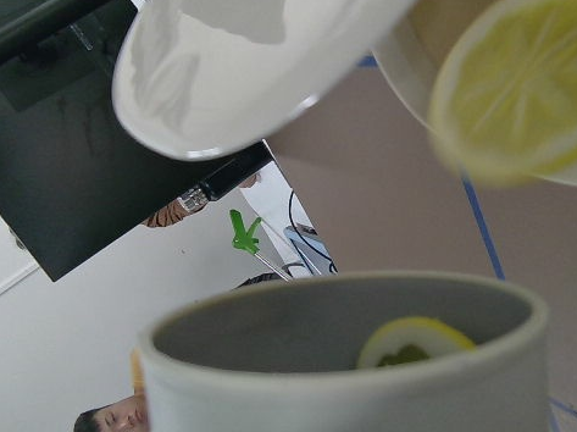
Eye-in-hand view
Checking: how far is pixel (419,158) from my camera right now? 512mm
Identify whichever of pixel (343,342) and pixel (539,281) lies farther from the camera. Pixel (539,281)
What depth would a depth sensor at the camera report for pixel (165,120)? 112mm
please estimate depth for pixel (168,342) 136mm
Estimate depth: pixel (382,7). 83mm
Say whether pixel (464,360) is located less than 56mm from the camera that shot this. No
